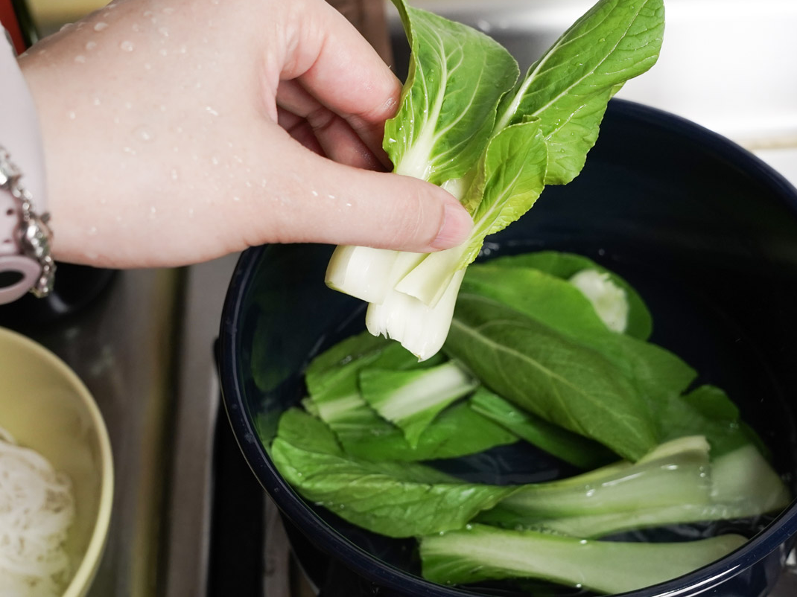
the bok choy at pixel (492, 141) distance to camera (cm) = 31.8
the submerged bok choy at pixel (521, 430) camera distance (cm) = 36.6
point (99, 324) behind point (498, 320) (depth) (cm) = 8.2
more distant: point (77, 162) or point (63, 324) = point (63, 324)
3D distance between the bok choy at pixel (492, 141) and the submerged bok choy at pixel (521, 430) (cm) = 9.3
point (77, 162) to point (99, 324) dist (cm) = 18.3
